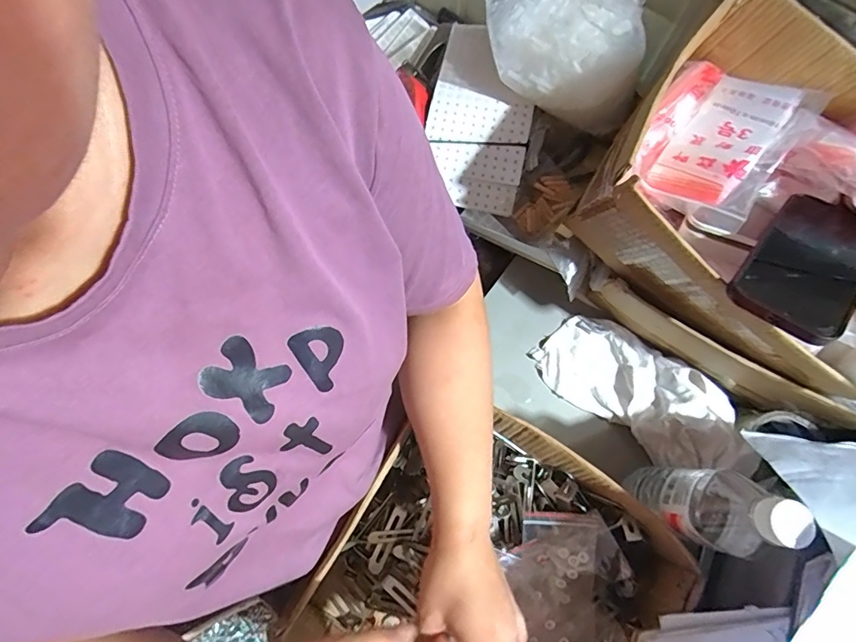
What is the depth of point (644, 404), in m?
0.531
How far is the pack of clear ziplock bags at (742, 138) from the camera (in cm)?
46.1
